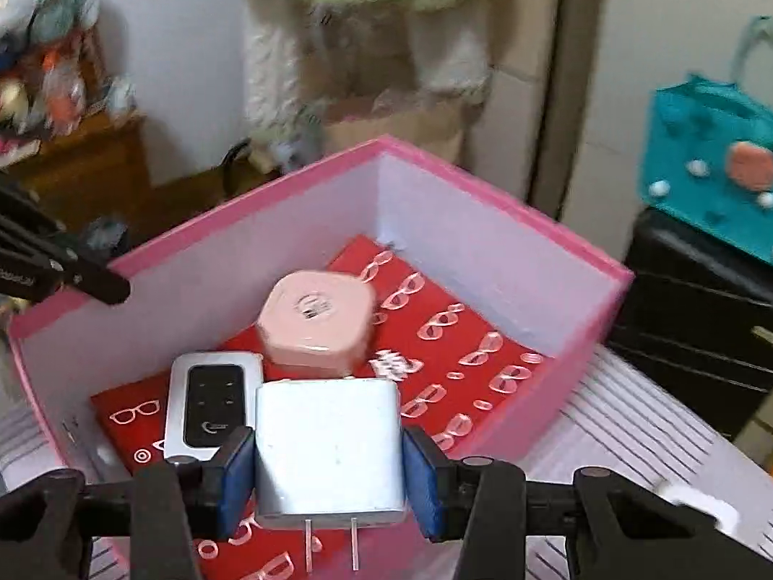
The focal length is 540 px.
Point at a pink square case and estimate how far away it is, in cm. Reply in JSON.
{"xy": [314, 323], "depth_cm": 34.7}
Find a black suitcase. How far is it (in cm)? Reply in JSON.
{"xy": [707, 316], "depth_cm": 68.7}
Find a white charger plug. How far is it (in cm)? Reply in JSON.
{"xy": [328, 446], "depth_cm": 12.8}
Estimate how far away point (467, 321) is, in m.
0.367
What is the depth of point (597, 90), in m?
0.868
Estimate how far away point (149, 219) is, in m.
1.249
